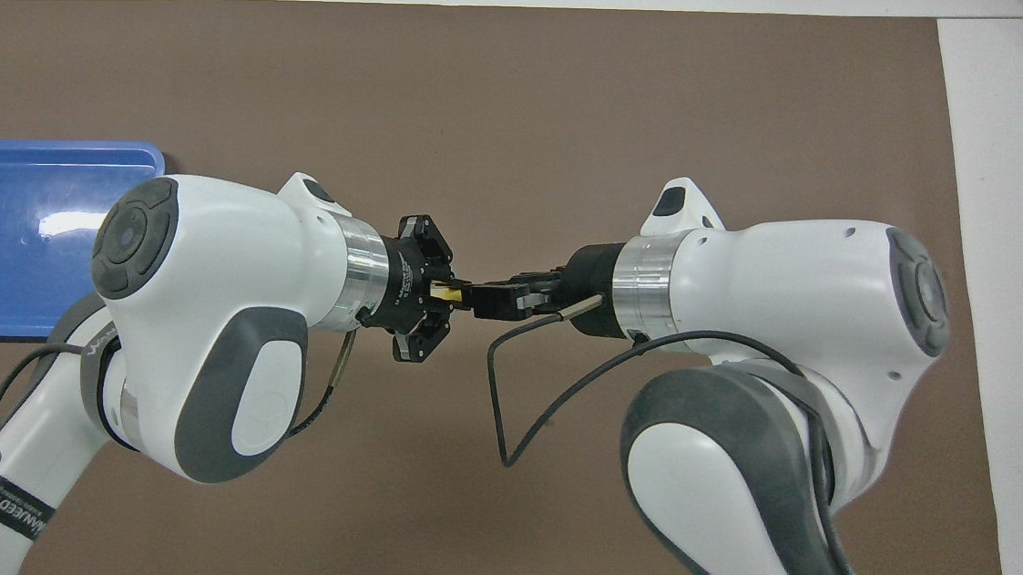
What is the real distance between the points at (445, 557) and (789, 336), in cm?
61.3
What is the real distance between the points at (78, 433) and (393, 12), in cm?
72.1
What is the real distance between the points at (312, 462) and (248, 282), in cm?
55.3
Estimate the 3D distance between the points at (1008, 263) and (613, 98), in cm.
60.6
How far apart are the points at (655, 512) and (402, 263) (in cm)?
24.8
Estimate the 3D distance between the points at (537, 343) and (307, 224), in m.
0.529
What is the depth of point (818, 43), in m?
0.932
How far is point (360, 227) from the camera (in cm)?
45.6
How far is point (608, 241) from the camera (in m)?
0.888
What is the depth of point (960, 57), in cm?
93.2
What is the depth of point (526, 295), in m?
0.500
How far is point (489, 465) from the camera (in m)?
0.843
